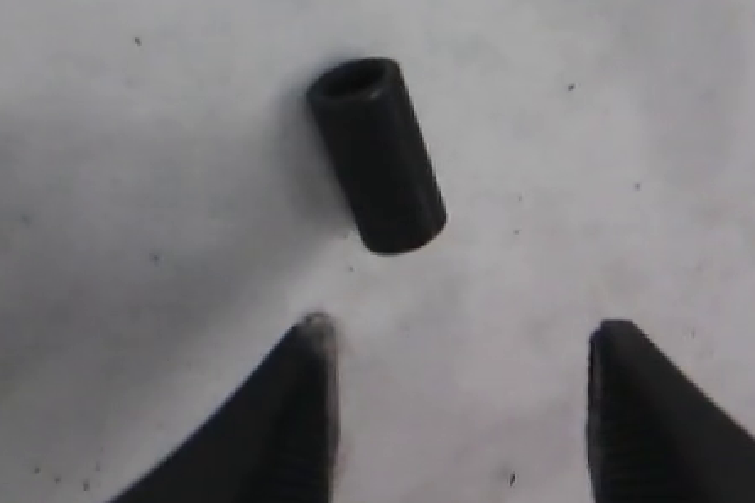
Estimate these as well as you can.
In real life, the short black cylindrical sleeve is about four centimetres long.
